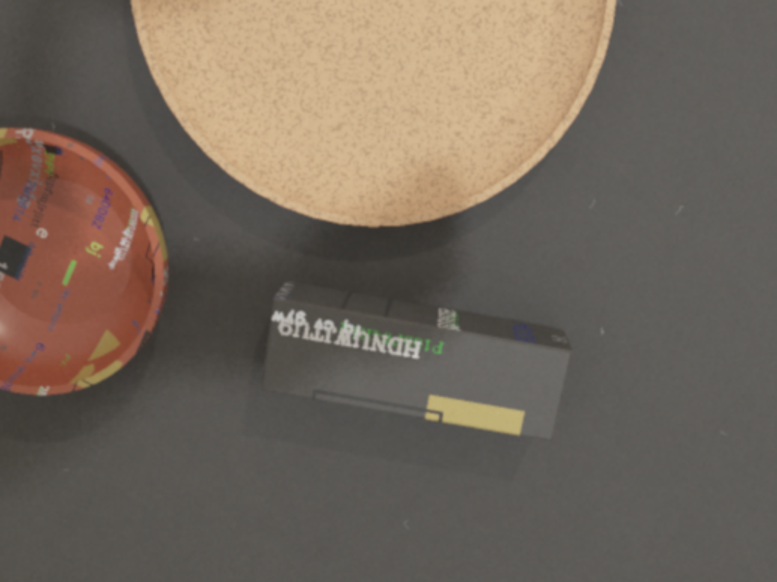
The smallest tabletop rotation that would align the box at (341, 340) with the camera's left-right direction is 10 deg.
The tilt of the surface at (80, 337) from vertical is 57 deg.
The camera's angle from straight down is 14 deg.
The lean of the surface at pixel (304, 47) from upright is 90 deg.
